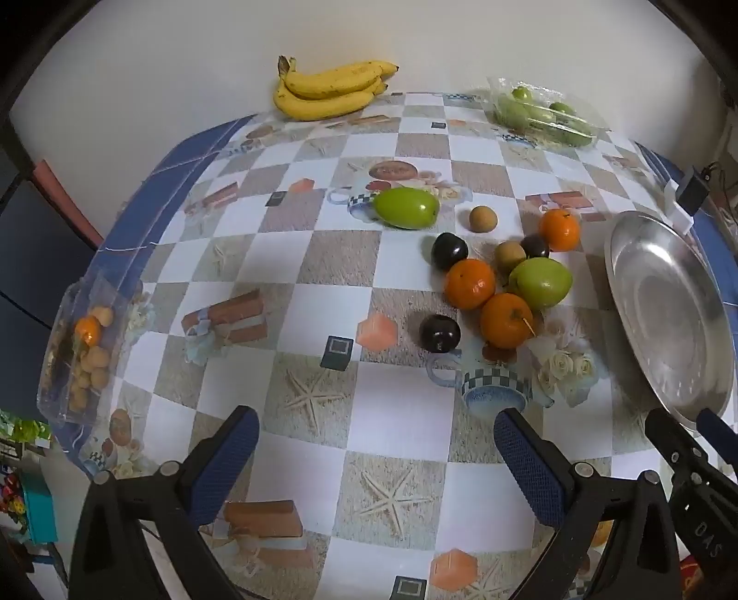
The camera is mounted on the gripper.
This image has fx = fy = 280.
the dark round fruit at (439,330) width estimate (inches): 1.1
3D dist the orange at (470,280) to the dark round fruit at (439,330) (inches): 1.6
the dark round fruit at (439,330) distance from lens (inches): 7.1
